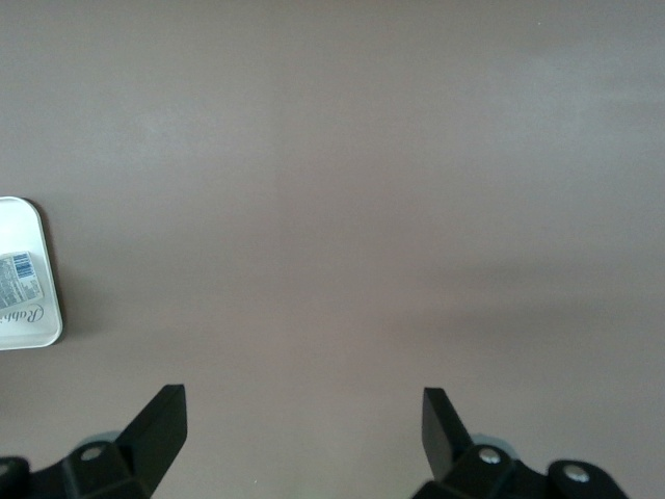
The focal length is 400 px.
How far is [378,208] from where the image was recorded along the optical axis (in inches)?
22.33

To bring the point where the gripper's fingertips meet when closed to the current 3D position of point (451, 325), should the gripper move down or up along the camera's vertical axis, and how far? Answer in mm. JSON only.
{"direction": "down", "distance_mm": 52}

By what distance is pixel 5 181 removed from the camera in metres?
0.559

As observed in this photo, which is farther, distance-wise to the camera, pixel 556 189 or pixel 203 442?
pixel 203 442

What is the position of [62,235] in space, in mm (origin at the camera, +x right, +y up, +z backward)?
(-392, 22, -573)

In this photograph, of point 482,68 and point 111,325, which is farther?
point 111,325

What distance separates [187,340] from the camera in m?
0.602

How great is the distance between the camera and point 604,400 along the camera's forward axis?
620mm

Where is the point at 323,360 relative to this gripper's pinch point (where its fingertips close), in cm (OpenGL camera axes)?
(-0.7, -10.5, -44.4)

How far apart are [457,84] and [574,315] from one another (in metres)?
0.377

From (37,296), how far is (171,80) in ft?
1.190

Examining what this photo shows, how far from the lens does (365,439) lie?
0.631 m

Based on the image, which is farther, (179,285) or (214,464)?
(214,464)

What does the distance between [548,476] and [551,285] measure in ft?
1.824

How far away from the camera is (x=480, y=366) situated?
2.000 ft

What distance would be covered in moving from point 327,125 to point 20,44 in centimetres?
42.0

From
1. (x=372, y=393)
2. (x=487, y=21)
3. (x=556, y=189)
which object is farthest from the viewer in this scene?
(x=372, y=393)

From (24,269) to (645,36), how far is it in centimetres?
90.2

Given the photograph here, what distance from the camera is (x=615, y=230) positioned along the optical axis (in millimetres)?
573

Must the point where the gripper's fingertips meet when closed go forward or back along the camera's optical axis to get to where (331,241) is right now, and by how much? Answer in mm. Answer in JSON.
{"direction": "forward", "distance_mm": 412}

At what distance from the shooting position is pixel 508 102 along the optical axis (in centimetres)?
54.2

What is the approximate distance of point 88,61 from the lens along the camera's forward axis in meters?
0.532

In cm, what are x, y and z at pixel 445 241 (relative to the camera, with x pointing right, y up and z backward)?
(15.8, 1.3, -57.6)

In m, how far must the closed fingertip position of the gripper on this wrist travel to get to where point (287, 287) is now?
0.428

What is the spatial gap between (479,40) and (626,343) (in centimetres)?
49.4

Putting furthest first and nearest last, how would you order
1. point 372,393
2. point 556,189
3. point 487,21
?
point 372,393, point 556,189, point 487,21

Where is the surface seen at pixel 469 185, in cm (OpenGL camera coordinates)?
(18.7, 9.2, -56.2)
